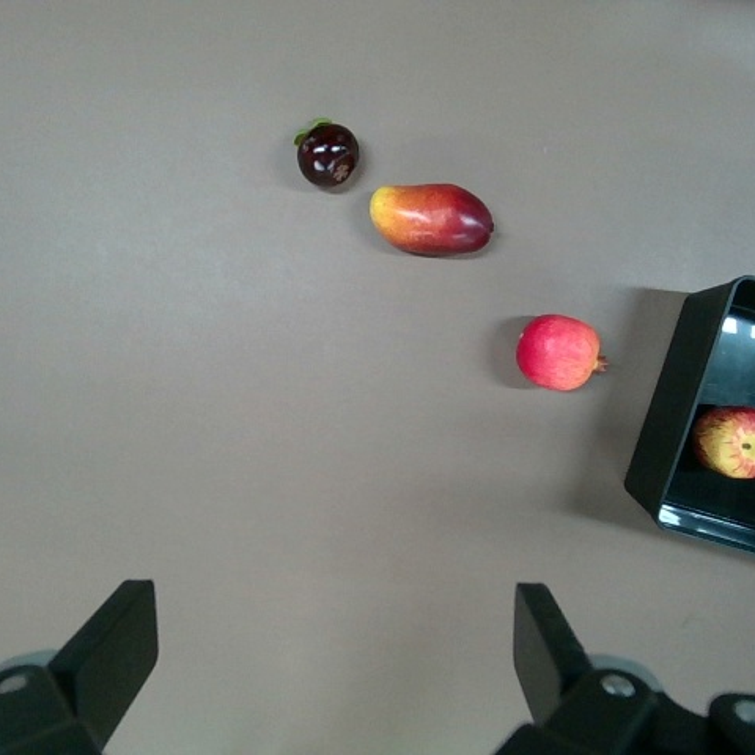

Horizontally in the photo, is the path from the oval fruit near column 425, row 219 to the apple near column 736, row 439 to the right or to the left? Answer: right
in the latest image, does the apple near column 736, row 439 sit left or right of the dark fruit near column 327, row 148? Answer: right
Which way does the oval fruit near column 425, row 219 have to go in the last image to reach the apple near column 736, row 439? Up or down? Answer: down
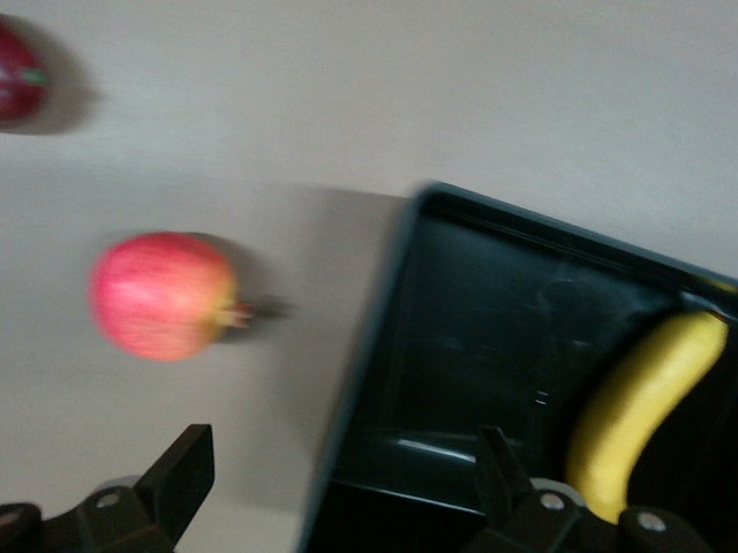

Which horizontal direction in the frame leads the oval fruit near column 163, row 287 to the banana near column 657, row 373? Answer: right
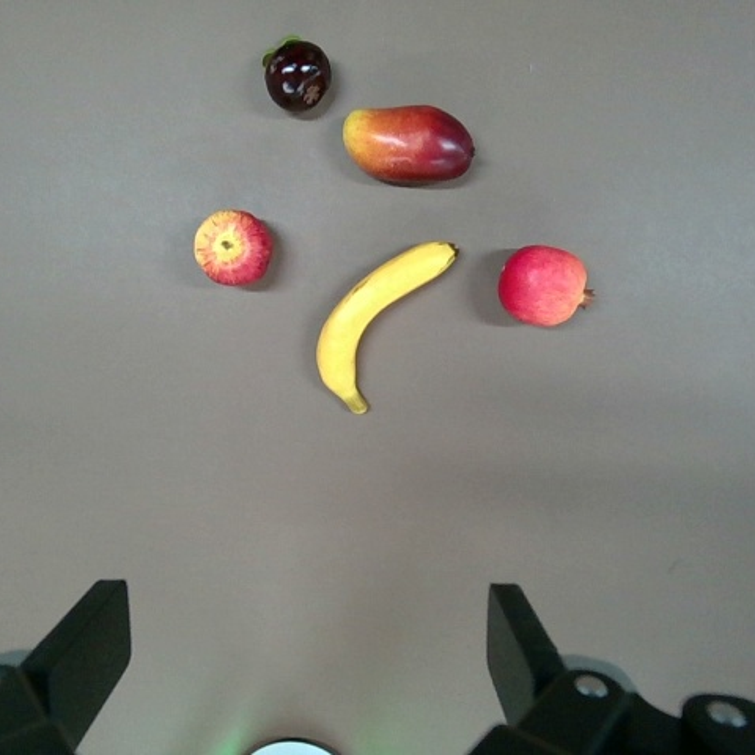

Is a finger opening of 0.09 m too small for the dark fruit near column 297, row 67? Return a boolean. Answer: False
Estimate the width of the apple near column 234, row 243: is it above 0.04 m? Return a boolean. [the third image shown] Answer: True
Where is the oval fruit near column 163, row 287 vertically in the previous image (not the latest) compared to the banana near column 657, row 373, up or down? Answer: up
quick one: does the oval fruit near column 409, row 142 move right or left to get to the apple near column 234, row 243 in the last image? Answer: left
